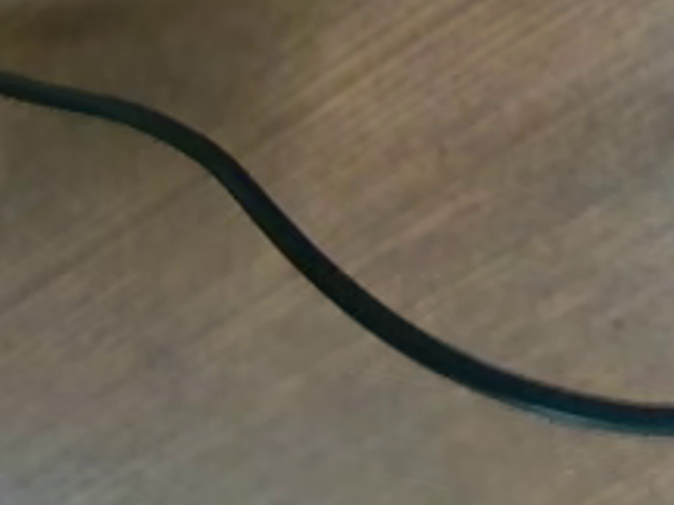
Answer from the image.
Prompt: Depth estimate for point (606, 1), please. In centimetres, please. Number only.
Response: 18.2

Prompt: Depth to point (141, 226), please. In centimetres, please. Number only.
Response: 21.3

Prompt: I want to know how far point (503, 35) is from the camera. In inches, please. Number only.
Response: 7.4

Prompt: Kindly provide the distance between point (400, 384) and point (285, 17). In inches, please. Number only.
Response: 3.1

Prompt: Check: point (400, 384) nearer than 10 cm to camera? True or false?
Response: false

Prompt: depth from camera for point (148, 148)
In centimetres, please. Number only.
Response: 20.7

